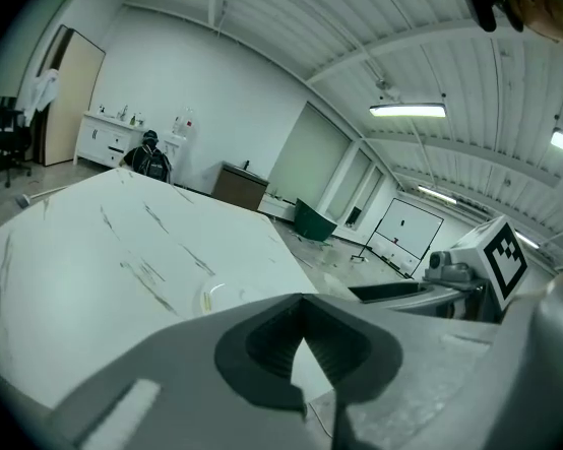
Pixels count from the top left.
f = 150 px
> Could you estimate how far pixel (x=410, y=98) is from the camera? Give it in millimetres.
1323 mm
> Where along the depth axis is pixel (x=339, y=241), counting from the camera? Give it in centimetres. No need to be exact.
432 cm
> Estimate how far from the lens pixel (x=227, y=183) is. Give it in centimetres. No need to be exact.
230 cm
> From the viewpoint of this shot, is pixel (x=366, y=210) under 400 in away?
yep
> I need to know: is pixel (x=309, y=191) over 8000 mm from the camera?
nope
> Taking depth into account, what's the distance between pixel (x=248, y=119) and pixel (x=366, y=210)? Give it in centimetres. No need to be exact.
407 cm
